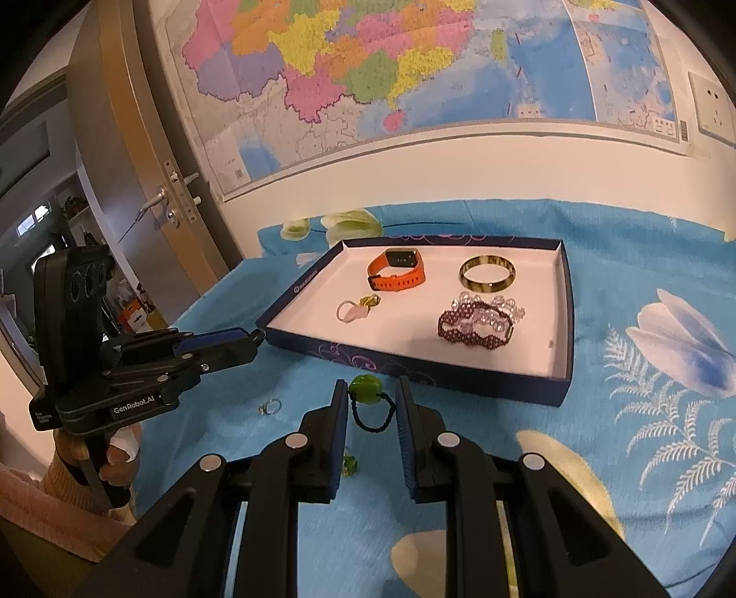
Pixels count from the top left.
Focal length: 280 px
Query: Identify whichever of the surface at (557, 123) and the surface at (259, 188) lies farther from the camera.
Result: surface at (259, 188)
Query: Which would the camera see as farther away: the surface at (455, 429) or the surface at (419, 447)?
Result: surface at (455, 429)
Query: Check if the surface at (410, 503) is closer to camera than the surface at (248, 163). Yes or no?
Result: Yes
